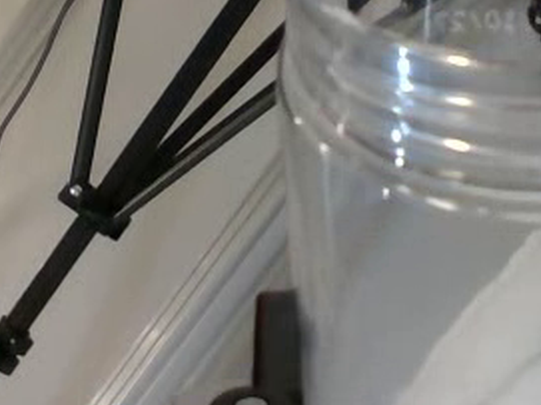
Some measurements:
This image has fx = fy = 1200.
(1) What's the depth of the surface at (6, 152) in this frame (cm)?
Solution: 248.8
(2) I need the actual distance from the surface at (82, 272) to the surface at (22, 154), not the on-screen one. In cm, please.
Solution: 72.7
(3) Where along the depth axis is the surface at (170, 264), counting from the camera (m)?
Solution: 1.472
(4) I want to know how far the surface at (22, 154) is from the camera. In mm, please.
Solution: 2373
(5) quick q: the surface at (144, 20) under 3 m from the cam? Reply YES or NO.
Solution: YES.
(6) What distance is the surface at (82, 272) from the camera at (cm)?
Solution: 171.0
